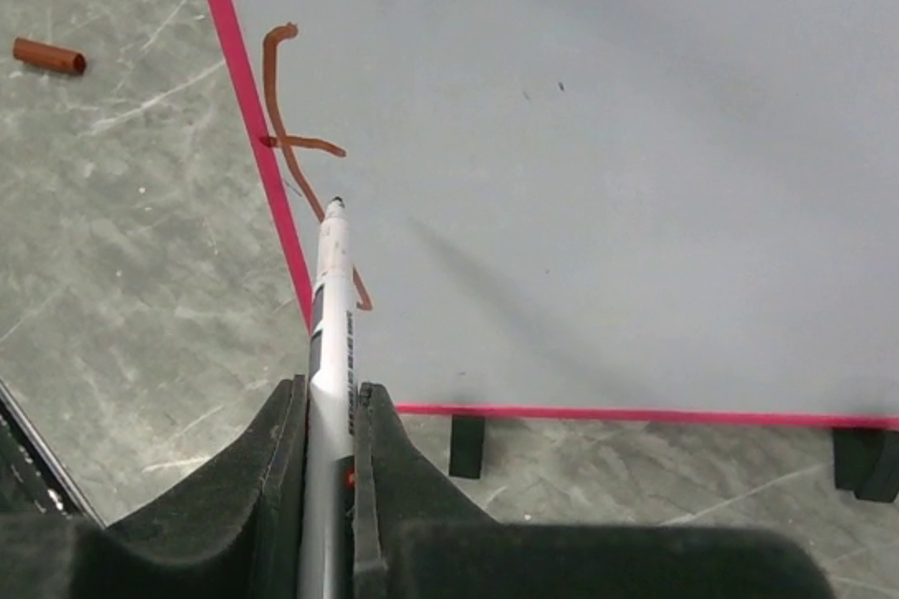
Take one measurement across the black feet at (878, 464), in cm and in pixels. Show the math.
Real size ≈ 2.7 cm
Edges: (878, 429), (878, 500)
Size in the image = 500 − 429 = 71 px
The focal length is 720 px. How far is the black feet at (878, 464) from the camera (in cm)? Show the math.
Depth = focal length × real size ÷ size in the image = 720 × 2.7 ÷ 71 = 27.4 cm
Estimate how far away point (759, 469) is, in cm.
28.8
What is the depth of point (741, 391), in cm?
26.1
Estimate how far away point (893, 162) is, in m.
0.180
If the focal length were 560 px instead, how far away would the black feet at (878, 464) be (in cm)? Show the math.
Depth = focal length × real size ÷ size in the image = 560 × 2.7 ÷ 71 = 21.3 cm
